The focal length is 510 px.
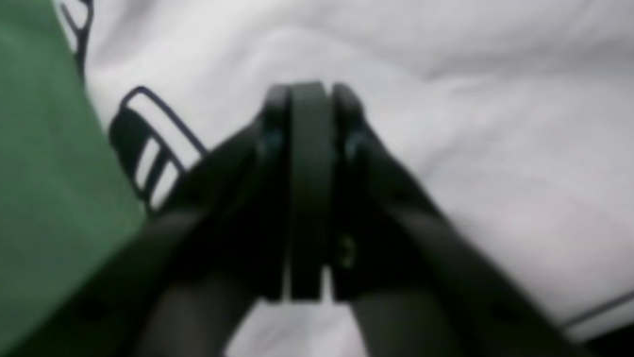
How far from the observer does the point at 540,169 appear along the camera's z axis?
0.148 metres

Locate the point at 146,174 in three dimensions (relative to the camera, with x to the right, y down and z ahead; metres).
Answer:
(-0.052, -0.001, 0.154)

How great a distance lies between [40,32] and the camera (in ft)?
0.591

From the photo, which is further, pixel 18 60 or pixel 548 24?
pixel 18 60

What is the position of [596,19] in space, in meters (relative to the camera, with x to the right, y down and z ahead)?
(0.081, -0.046, 0.148)

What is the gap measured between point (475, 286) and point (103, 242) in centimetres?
14.6

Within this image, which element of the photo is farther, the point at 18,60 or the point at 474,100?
the point at 18,60

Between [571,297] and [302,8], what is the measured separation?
0.112 meters

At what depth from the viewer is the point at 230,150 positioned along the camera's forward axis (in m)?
0.098

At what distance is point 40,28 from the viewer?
7.09 inches

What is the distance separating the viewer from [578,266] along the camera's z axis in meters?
0.145

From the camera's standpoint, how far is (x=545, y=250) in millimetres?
146

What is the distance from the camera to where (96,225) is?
0.588ft

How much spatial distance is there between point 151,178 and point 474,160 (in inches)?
3.74

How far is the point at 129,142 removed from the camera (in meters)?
0.155

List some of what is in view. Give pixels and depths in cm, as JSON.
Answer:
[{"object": "t-shirt", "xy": [534, 41], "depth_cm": 14.9}]

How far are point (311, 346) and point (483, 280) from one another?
3.79 inches

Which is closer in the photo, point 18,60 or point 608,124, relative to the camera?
point 608,124
